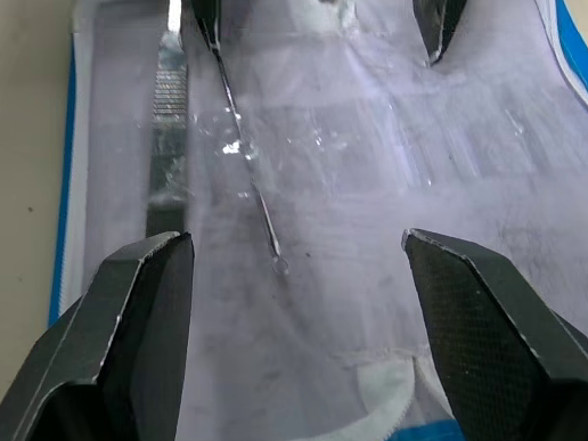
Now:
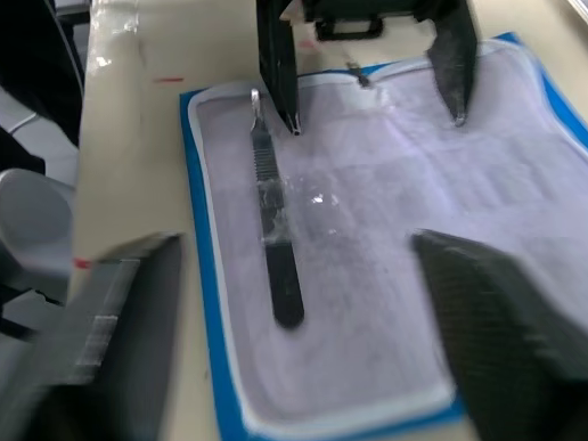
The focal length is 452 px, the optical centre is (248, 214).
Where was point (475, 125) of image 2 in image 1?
[461, 65]
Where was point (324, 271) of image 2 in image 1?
[224, 250]
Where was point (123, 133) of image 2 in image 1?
out of view
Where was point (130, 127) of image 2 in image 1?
[1, 28]
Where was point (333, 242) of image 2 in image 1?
[243, 209]
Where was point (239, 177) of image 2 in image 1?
[133, 109]
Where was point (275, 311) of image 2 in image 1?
hidden
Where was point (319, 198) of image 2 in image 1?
[234, 147]
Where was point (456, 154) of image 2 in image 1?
[430, 102]
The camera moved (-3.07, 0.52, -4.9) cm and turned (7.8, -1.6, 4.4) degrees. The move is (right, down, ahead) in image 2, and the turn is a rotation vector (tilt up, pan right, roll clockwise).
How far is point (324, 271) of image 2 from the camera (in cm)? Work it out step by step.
Same point in image 1: (224, 250)
Lens distortion: small
Without the rotation = (224, 250) rotated by (-7.8, 1.6, -4.4) degrees = (242, 314)
Disparity in x = 242 − 324 = -82 px
Pixels from centre = 242 − 248 = -6 px
Depth = (focal length × move right − pixels from centre × move ahead) ÷ disparity = (452 × (-3.07) − (-6) × (-4.9)) ÷ (-82) = (-1387.64 − 29.4) ÷ (-82) = -1417.04 ÷ (-82) = 17.3 cm
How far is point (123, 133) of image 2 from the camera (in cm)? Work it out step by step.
Same point in image 1: out of view, so can't triangulate
Estimated depth ≈ 21.7 cm
